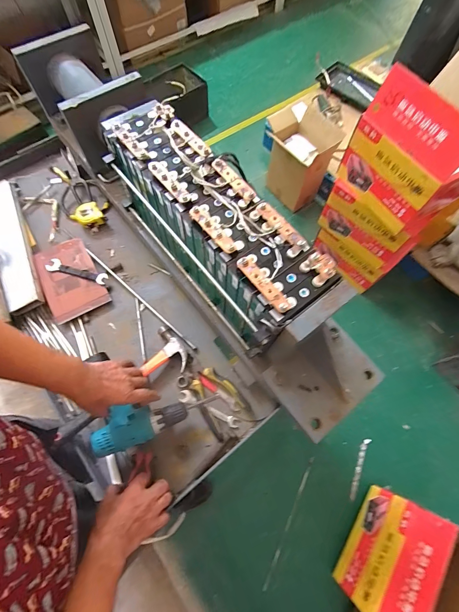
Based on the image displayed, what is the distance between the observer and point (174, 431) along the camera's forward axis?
0.64m

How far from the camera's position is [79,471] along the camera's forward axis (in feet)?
2.02

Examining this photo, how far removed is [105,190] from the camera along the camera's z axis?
2.550ft

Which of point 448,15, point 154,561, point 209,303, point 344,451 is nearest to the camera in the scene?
point 209,303

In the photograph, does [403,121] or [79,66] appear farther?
[403,121]

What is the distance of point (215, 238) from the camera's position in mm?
460

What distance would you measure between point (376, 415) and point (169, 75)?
7.293ft

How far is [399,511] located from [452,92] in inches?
55.52

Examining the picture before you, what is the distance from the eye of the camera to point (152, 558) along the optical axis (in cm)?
107.2

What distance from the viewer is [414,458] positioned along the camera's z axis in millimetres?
1219

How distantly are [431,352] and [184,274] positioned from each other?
4.403ft

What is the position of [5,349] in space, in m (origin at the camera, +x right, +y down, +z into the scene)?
(-0.291, 0.056, 0.378)

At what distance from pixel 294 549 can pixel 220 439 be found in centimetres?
88.8

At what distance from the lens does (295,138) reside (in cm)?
150.7

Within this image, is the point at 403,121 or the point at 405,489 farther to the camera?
the point at 405,489

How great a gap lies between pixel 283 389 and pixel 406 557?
757 millimetres

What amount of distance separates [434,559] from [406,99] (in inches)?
50.98

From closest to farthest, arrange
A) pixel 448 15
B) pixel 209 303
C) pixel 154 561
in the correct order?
pixel 209 303 < pixel 154 561 < pixel 448 15

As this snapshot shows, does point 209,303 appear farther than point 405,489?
No

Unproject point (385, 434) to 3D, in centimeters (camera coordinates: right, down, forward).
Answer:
(67.8, 55.7, 125.8)

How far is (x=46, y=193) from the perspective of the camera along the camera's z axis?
84.1 cm

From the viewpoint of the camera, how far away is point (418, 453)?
123.1cm

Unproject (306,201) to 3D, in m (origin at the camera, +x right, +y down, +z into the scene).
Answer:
(0.446, -0.604, 1.679)
